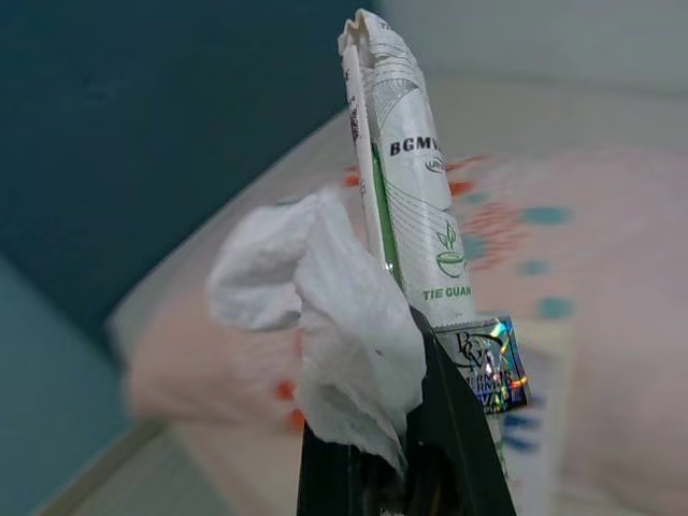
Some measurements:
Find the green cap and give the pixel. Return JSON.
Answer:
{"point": null}
Need to know the nearer one: the spot at (487, 353) or the spot at (386, 83). Return JSON.
Answer:
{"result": "spot at (487, 353)"}
Give a pixel on a tall white-and-green tea sachet wrapper, and its distance along the optical axis in mm. Return JSON.
Answer:
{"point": [415, 214], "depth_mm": 123}
At what distance from the camera does the crumpled white tissue at (321, 323) appear? (in mm) Return JSON.
Answer:
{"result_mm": 68}
